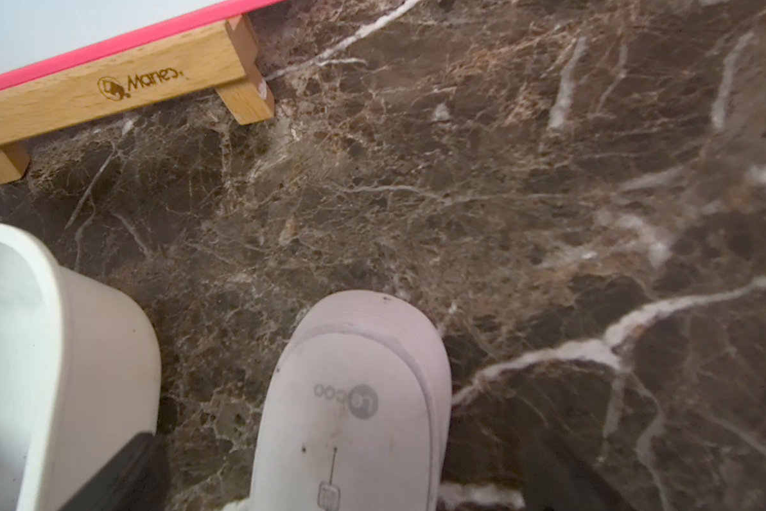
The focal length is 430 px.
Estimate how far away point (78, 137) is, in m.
0.251
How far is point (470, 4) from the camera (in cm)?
20.4
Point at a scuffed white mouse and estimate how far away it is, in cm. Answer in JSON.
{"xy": [354, 447], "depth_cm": 12.7}
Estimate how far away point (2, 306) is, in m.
0.214
